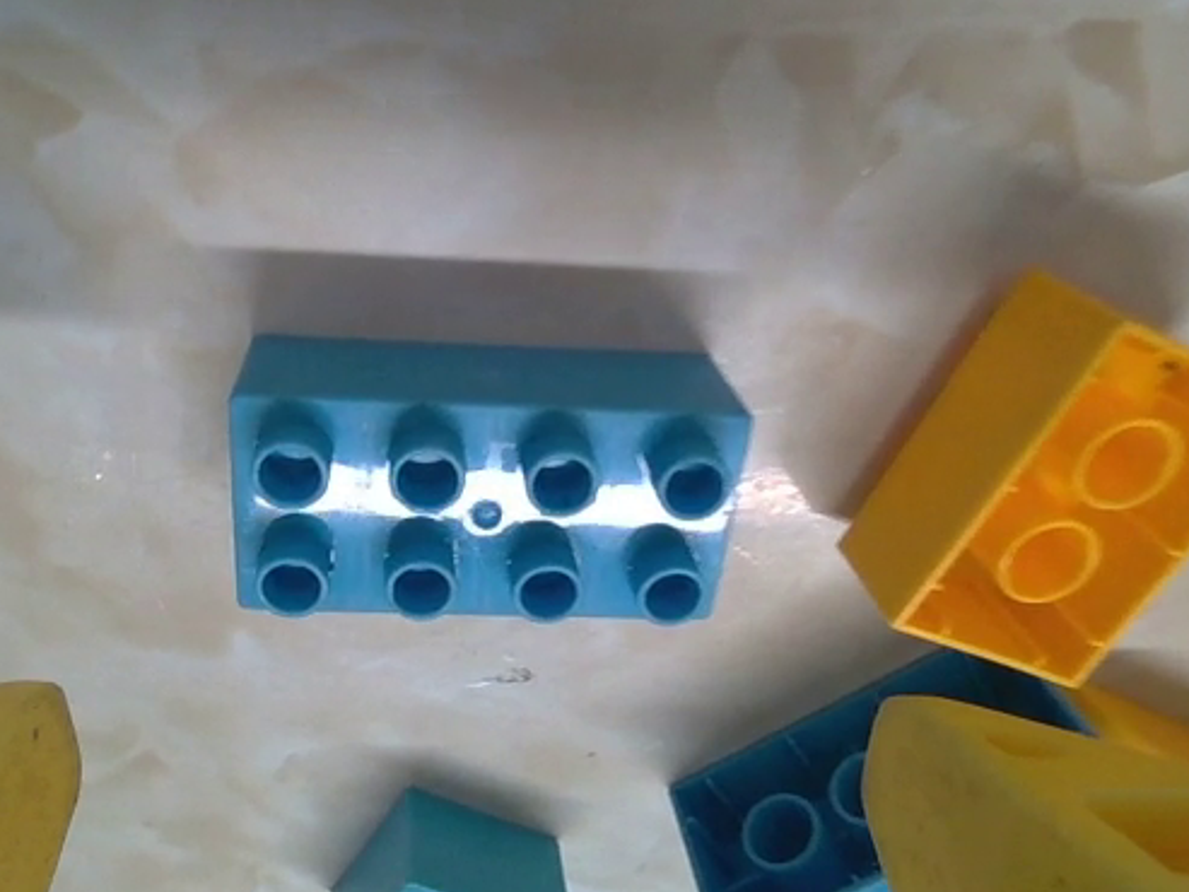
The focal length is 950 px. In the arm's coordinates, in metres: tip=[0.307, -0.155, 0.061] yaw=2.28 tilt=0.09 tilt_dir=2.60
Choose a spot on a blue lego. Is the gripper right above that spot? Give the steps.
Blue lego: pixel (420, 480)
Where the gripper would land: (454, 564)
Gap right in the image ≈ -0.004 m
Gap up in the image ≈ 0.011 m
Image right, in the arm's axes = (cos(yaw), sin(yaw)) = (cos(2.28), sin(2.28)) = (-0.651, 0.759)
Image up, in the arm's axes = (-sin(yaw), cos(yaw)) = (-0.759, -0.651)
Move = gap right · image right + gap up · image up = -0.004 · (-0.651, 0.759) + 0.011 · (-0.759, -0.651) = (-0.006, -0.010) m
New position = tip + move = (0.307, -0.155) + (-0.006, -0.010) = (0.301, -0.165) m
Distance to move = √((-0.006)² + (-0.010)²) = 0.012 m
Lined up (within 0.02 m)? 0.012 < 0.02, so yes
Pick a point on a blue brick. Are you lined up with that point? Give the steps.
Blue brick: pixel (459, 883)
Where the gripper would land: (454, 564)
Gap right in the image ≈ 0.001 m
Gap up in the image ≈ -0.067 m
Image right, in the arm's axes = (cos(yaw), sin(yaw)) = (cos(2.28), sin(2.28)) = (-0.651, 0.759)
Image up, in the arm's axes = (-sin(yaw), cos(yaw)) = (-0.759, -0.651)
Move = gap right · image right + gap up · image up = 0.001 · (-0.651, 0.759) + (-0.067) · (-0.759, -0.651) = (0.050, 0.044) m
New position = tip + move = (0.307, -0.155) + (0.050, 0.044) = (0.357, -0.111) m
Distance to move = √(0.050² + 0.044²) = 0.067 m
Lined up (within 0.02 m)? 0.067 ≥ 0.02, so no
